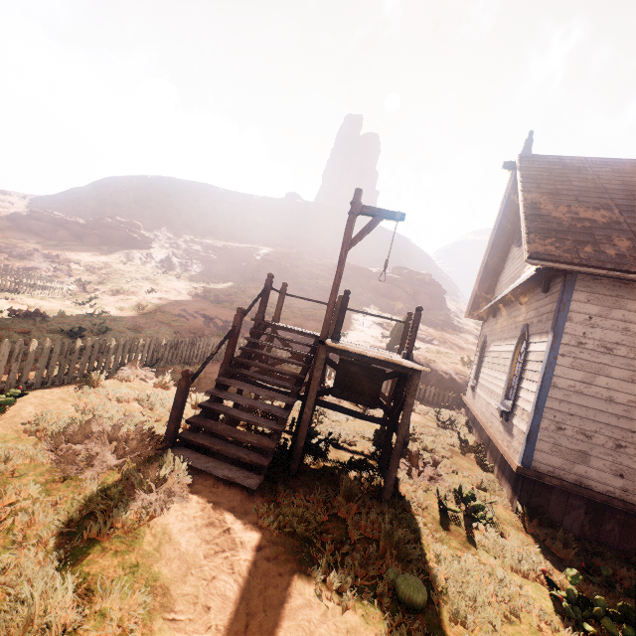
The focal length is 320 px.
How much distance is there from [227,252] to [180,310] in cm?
2699

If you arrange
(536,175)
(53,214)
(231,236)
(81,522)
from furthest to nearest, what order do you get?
1. (231,236)
2. (53,214)
3. (536,175)
4. (81,522)

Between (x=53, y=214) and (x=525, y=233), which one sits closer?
(x=525, y=233)

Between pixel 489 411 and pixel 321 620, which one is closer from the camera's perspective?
pixel 321 620

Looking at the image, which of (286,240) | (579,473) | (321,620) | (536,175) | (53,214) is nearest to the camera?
(321,620)

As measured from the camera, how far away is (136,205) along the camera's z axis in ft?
187

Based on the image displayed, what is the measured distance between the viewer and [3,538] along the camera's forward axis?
121 inches

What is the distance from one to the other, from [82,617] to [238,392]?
5.12m

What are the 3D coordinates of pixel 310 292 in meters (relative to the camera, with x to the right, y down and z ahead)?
(-0.95, -3.21, 40.34)

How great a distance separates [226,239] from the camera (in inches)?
2311

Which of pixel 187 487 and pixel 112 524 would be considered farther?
pixel 187 487

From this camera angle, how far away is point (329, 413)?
31.9 ft

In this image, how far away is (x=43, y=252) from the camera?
3297 cm

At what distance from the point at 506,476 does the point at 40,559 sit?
27.2 feet

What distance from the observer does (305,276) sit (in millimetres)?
45594

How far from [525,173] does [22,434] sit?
13431mm

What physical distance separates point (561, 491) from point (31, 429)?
935 centimetres

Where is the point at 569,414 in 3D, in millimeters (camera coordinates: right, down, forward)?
(4824, 1855, 6090)

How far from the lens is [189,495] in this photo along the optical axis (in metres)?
4.15

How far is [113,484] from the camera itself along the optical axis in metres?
3.91

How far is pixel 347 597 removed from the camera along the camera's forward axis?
3.23 meters

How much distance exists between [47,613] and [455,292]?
85.2 m

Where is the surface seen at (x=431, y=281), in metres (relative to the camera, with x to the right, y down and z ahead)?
(17.32, -5.52, 48.41)
